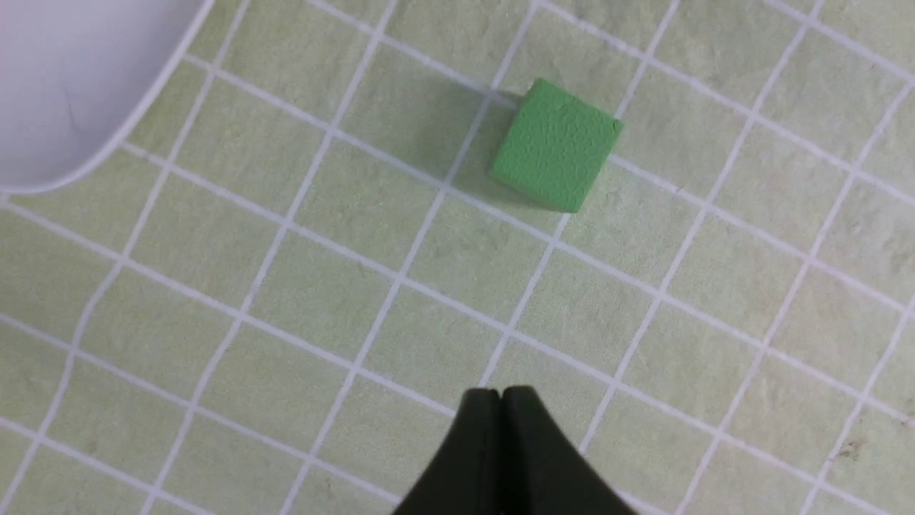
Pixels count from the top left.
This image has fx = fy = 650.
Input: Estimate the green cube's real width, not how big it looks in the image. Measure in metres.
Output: 0.034
